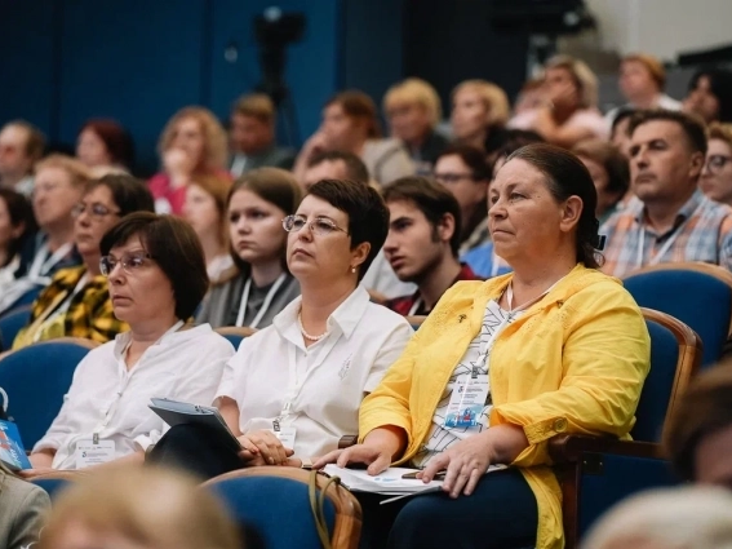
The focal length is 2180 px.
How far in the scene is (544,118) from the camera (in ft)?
36.0

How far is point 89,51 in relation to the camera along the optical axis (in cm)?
1545

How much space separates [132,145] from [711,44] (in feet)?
12.2

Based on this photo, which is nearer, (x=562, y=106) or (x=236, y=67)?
(x=562, y=106)

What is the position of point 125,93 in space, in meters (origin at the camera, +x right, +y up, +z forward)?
(-1.68, 1.27, 15.22)

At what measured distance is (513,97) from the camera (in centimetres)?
1485

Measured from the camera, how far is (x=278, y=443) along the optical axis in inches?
198

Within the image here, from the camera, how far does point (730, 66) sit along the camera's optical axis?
39.0 feet

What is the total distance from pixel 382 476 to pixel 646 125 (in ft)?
9.55

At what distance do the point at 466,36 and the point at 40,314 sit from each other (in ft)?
25.2

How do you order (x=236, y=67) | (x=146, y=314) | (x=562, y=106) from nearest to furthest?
1. (x=146, y=314)
2. (x=562, y=106)
3. (x=236, y=67)

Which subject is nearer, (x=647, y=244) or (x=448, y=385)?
(x=448, y=385)

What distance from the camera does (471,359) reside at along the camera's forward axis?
512cm

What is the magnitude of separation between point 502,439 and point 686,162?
267 centimetres

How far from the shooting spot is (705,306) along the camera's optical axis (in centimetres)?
561

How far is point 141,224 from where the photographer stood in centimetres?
624

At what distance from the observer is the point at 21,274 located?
9.28m

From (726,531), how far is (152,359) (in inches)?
173

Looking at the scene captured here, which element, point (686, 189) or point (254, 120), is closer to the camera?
point (686, 189)

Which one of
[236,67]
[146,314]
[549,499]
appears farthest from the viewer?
[236,67]

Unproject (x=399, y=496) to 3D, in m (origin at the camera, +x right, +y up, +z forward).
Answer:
(0.07, -0.47, 4.59)

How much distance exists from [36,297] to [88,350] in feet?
7.53

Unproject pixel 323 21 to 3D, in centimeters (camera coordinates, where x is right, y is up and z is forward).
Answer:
(-28, 165, 1419)
